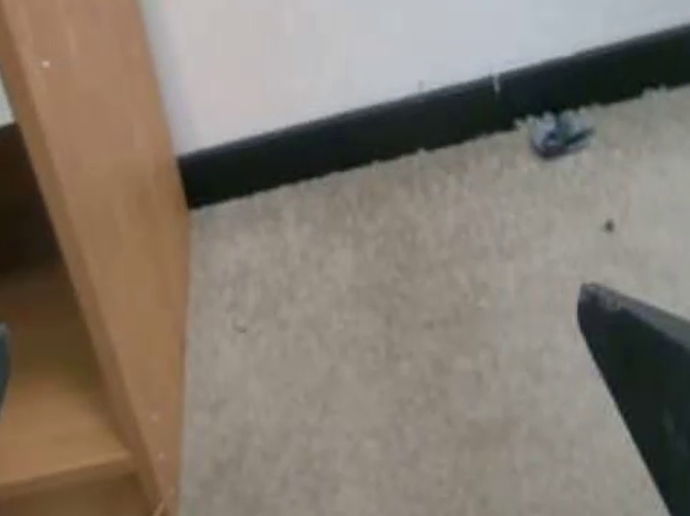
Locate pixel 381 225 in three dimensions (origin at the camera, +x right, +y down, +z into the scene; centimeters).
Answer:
(3.5, -2.5, 73.5)

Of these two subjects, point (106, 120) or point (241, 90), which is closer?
point (106, 120)

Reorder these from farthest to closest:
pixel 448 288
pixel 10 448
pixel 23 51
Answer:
pixel 448 288
pixel 10 448
pixel 23 51

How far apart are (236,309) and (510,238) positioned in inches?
10.65

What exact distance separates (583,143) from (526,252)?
15.8 centimetres

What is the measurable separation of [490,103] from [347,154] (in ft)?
0.555

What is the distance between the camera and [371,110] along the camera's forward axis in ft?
2.680

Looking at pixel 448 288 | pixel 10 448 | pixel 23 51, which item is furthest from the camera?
pixel 448 288

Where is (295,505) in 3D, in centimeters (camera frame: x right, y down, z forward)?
(-4.0, 14.2, 53.7)

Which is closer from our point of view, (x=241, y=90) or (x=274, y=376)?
(x=274, y=376)

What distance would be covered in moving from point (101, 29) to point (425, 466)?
364 millimetres

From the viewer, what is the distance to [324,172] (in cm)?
80.6

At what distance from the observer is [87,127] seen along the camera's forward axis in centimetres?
46.9

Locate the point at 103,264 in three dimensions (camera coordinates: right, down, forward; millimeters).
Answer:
(-165, 3, 460)

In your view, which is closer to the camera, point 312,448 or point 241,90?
point 312,448

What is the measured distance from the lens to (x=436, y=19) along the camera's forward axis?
793 millimetres

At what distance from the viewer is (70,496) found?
1.733 ft

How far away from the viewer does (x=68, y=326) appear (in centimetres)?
58.2

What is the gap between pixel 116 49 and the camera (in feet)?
1.884

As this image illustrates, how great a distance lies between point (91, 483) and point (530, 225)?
0.450 meters

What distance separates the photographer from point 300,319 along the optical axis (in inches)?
26.06

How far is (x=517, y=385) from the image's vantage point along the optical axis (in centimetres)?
59.4

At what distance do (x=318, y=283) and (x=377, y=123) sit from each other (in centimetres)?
19.8
